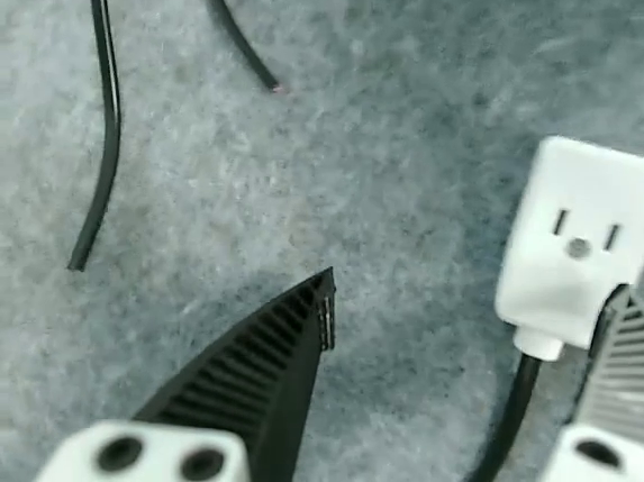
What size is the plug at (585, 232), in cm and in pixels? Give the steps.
Actual size ≈ 5.7 cm
Edges: (544, 360), (613, 149)
Size in pixels = √((613 − 544)² + (360 − 149)²) = 222 px
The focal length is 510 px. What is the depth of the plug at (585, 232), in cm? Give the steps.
Distance from the camera = focal length × actual size ÷ size in pixels = 510 × 5.7 ÷ 222 = 13.1 cm
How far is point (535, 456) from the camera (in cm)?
14.5
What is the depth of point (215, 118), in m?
0.163
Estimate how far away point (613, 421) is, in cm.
7.8
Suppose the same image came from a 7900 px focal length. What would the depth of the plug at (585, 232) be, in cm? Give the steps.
Distance from the camera = focal length × actual size ÷ size in pixels = 7900 × 5.7 ÷ 222 = 202.8 cm
